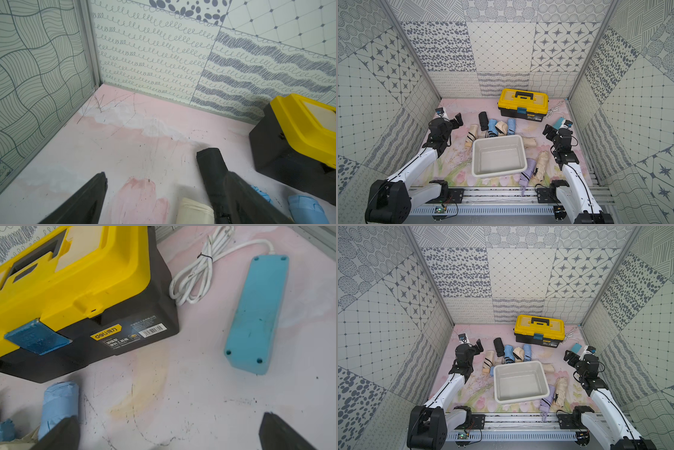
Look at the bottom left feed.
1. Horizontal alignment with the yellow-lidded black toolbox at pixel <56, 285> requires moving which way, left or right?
left
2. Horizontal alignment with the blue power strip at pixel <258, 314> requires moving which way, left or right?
right
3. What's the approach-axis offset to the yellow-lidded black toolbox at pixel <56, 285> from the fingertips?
15.3 cm
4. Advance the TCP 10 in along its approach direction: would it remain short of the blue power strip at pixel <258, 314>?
no
